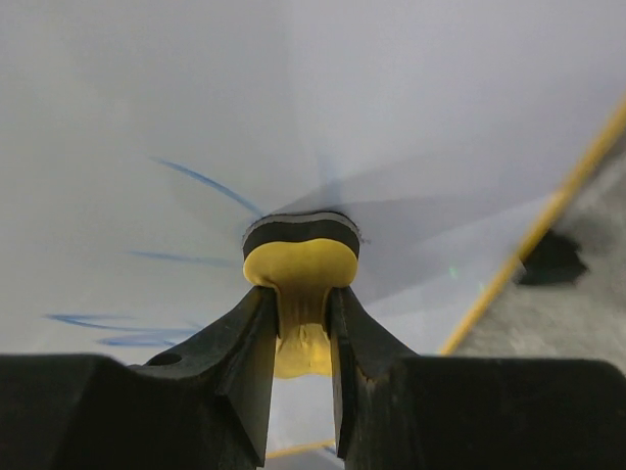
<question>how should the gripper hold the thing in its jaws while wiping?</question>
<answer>firmly, dark pad flat on the surface</answer>
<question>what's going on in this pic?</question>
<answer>A black two-finger gripper is holding a yellow and black eraser against a white surface with blue marker strokes on it.</answer>
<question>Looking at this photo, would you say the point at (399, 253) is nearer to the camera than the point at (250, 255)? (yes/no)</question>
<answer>no</answer>
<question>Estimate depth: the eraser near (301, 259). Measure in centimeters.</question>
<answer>approximately 12.2 cm</answer>
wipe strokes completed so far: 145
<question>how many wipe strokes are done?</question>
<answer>145 wipe strokes are done so far.</answer>
